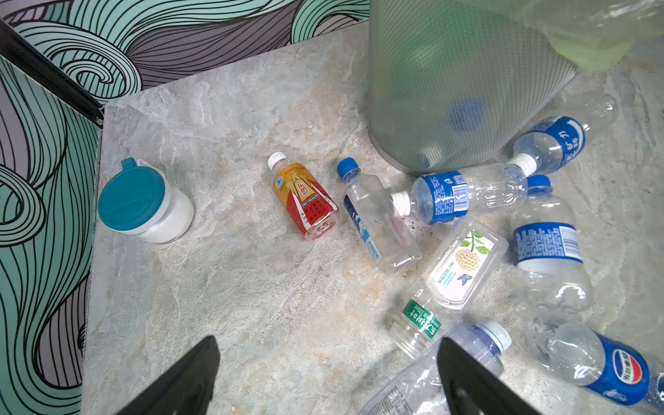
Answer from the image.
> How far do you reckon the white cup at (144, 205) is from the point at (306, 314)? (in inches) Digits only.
9.7
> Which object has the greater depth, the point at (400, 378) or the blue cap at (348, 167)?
blue cap at (348, 167)
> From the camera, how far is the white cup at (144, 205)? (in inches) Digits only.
11.6
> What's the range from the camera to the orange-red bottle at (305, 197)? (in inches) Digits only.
12.0
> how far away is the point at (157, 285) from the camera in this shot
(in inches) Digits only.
13.4
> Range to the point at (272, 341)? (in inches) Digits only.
11.8
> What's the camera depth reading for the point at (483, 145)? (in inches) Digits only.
11.2
